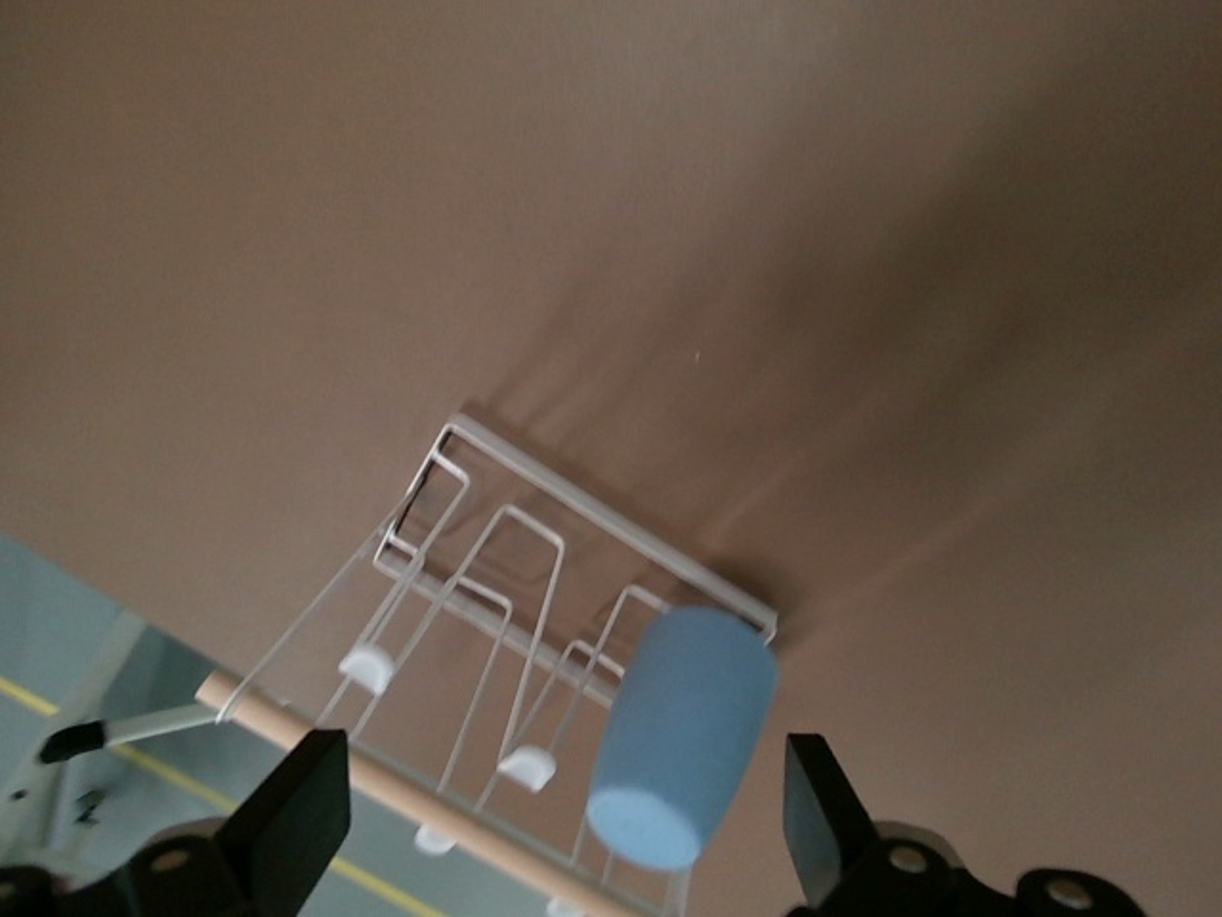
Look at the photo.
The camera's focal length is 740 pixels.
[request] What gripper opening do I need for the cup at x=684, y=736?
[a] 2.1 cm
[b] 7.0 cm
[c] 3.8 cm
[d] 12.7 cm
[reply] b
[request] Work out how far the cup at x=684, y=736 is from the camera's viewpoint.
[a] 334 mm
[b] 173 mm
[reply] a
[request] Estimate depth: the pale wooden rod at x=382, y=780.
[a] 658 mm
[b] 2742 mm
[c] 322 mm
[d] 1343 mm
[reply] c
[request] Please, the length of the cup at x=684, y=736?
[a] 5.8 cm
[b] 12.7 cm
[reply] b
